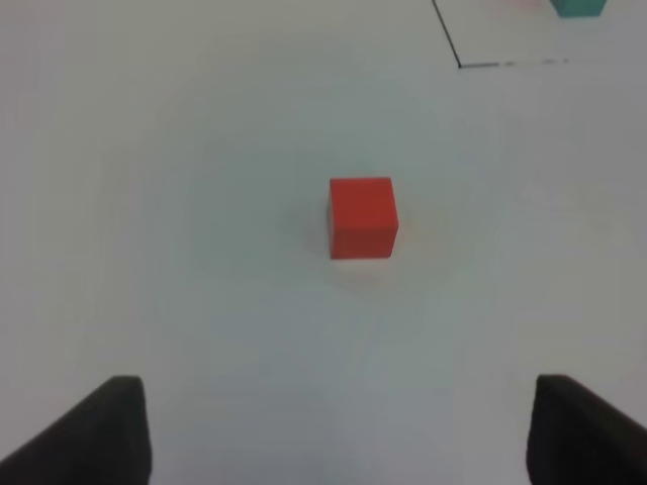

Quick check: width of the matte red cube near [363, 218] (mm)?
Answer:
41 millimetres
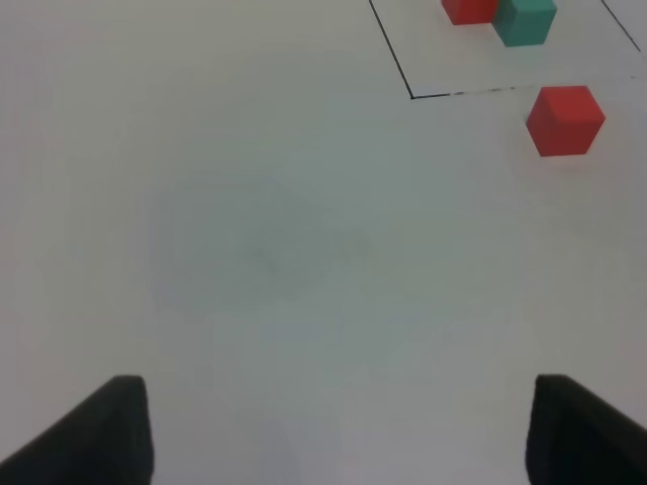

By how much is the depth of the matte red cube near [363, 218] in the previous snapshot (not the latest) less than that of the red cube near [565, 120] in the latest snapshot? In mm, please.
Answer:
106 millimetres
